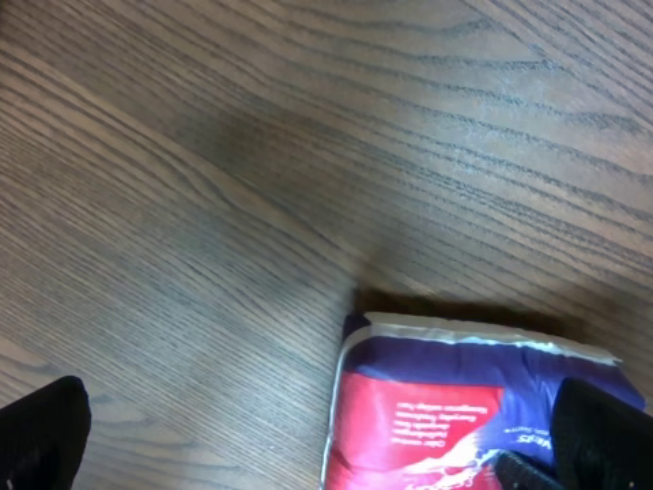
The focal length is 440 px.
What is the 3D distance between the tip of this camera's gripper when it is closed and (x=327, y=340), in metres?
0.155

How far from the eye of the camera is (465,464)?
0.202 m

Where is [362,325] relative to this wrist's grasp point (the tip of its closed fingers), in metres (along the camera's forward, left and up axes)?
(0.116, -0.021, -0.004)

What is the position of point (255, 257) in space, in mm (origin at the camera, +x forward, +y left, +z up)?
(237, 39, -7)

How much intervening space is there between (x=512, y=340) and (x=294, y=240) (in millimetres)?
115

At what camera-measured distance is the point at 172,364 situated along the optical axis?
10.20 inches

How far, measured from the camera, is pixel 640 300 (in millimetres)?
231

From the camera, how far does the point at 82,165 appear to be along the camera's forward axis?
0.228 meters

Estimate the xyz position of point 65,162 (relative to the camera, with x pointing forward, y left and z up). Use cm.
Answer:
(22.8, 13.8, 4.3)

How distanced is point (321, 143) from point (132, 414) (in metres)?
0.204

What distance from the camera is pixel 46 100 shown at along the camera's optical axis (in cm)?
21.9

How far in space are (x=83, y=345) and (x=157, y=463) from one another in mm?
92

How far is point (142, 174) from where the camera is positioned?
8.95 inches

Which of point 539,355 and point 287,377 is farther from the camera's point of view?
point 287,377

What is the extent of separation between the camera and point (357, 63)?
0.677 ft

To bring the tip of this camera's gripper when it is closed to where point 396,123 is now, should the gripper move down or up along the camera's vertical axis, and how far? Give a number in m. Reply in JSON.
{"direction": "up", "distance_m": 0.092}

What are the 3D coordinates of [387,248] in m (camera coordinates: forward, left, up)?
(0.231, -0.031, -0.002)

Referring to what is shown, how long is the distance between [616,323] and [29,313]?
330mm

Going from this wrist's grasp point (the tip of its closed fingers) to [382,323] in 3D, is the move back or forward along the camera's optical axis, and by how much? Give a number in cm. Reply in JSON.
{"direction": "forward", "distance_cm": 11.5}

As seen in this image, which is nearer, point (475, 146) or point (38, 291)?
point (475, 146)

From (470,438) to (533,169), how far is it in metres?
0.129

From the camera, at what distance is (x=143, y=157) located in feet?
0.737

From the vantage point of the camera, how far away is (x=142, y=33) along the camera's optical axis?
0.682 ft

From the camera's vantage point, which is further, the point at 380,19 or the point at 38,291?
the point at 38,291

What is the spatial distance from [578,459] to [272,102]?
0.185 metres
